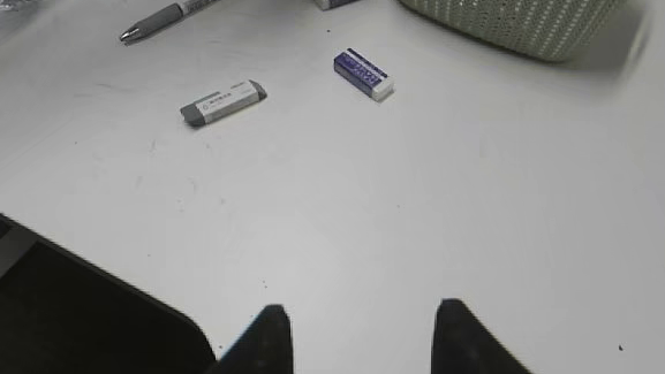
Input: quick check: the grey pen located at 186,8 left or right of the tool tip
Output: Left, as far as I can tell.
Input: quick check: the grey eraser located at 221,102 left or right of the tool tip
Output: Left, as far as I can tell.
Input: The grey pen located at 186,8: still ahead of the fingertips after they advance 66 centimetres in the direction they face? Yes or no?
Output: no
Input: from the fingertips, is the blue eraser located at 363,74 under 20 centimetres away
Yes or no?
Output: no
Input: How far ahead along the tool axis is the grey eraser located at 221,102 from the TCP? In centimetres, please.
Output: Still 31.8 centimetres.
